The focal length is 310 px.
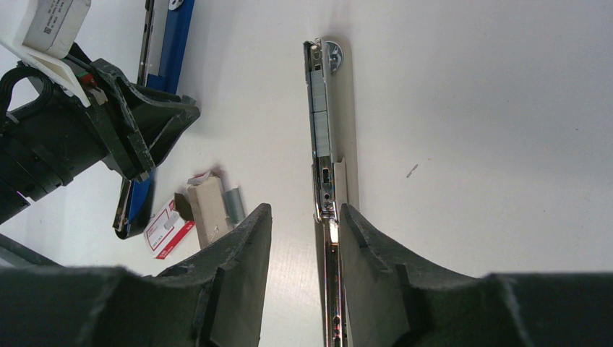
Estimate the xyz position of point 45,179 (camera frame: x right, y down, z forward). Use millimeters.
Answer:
(-179, 4, 209)

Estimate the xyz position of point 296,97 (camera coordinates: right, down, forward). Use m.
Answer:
(-0.011, -0.067, 0.275)

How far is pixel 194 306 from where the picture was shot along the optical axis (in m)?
0.047

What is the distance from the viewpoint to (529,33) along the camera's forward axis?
0.660ft

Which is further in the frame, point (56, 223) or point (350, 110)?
point (56, 223)

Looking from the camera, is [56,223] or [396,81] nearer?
[396,81]

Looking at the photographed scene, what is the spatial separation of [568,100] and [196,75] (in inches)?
12.47

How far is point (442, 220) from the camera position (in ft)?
0.740

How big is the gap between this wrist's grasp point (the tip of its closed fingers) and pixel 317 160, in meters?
0.093

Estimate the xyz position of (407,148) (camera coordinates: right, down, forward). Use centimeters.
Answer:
(7.4, -1.9, 23.5)

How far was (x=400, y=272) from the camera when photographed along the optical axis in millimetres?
71

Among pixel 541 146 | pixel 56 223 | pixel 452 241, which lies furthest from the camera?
pixel 56 223

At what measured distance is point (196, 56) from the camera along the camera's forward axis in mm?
325

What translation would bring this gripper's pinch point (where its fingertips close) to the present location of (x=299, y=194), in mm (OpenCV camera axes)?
(-7, 1, 127)

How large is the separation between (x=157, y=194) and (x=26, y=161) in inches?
6.18

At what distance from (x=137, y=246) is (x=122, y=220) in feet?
0.168

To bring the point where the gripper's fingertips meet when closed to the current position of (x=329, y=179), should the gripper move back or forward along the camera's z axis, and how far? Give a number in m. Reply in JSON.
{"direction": "forward", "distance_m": 0.086}

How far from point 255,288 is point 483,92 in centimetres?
20.3

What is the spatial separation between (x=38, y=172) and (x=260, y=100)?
0.571 ft

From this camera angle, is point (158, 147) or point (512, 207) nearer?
point (512, 207)

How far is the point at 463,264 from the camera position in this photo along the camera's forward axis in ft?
0.724

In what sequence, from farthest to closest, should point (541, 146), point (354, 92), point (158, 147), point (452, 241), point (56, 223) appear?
point (56, 223) → point (158, 147) → point (354, 92) → point (452, 241) → point (541, 146)

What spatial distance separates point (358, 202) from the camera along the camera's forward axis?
25.3cm

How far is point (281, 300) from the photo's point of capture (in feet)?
0.941

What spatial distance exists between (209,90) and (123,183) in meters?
0.139

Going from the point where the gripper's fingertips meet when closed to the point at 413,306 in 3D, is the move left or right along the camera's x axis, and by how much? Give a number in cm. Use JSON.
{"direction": "right", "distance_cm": 1.8}

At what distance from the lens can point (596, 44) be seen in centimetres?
18.7
